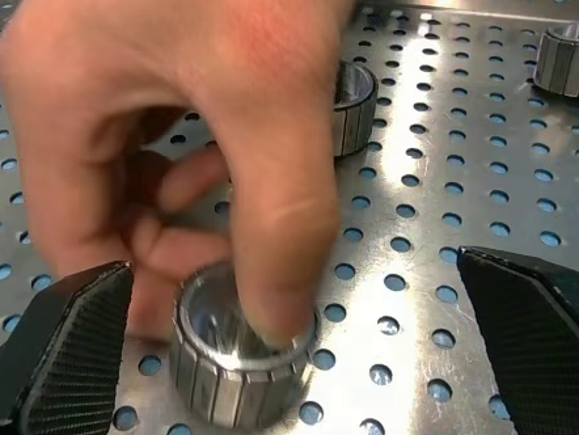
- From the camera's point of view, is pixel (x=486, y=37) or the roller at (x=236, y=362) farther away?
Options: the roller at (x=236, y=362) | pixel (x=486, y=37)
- pixel (x=486, y=37)
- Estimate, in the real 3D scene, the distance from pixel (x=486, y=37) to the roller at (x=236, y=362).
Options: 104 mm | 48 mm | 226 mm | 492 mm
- 226 mm
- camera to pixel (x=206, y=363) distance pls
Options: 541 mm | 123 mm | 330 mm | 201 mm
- 123 mm
